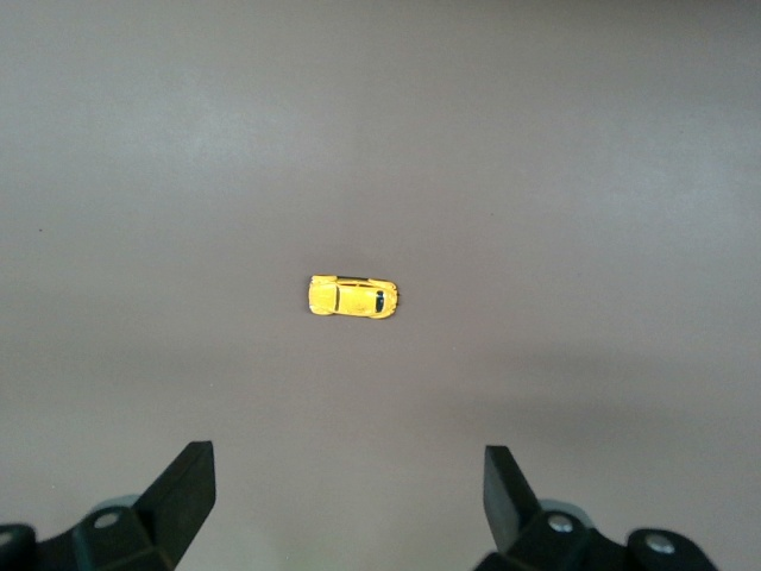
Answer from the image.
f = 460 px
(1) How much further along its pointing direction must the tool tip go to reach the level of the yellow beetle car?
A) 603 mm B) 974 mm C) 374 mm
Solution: C
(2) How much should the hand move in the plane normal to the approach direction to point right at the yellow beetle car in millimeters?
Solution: right: 1 mm / up: 4 mm
